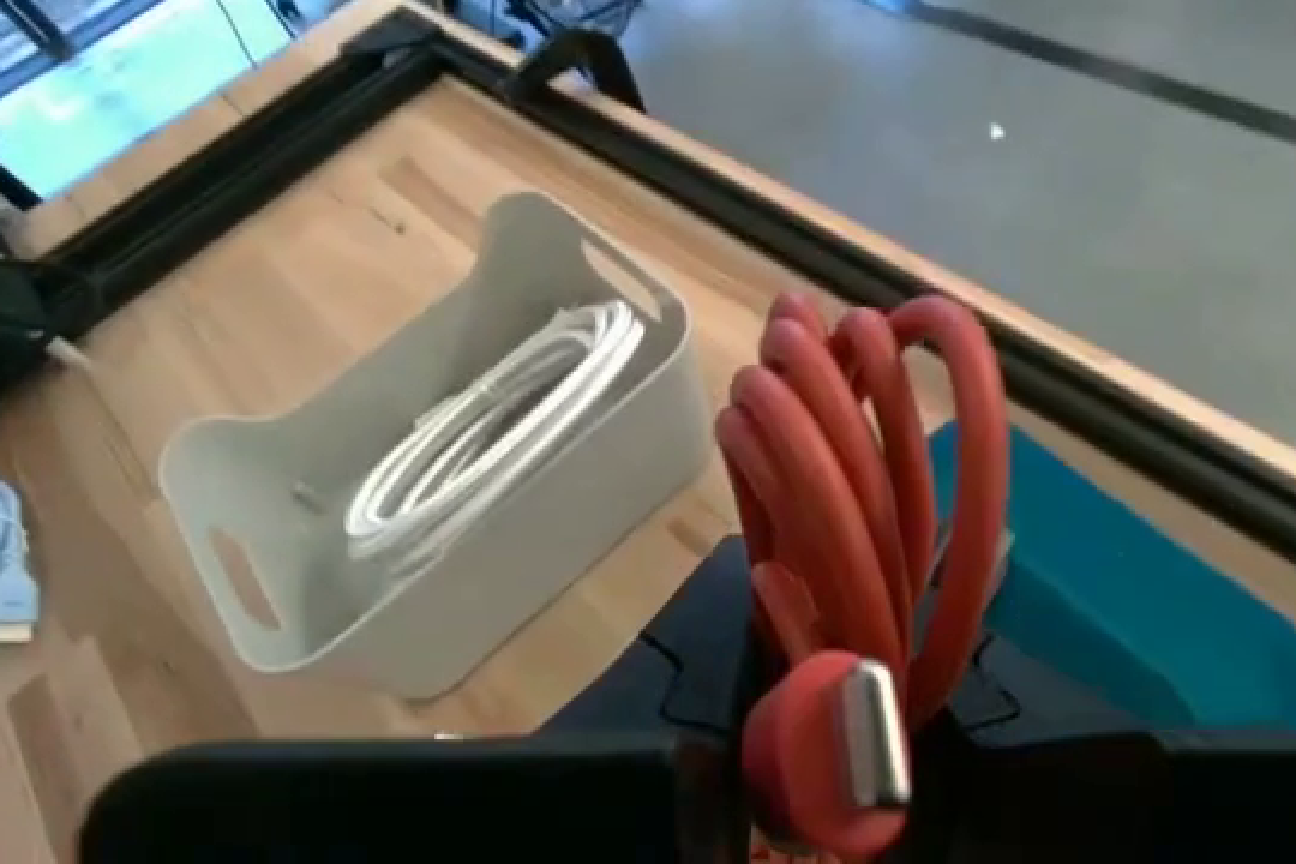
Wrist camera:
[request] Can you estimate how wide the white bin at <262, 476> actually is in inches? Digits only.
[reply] 7.6
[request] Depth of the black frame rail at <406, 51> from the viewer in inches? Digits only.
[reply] 22.2
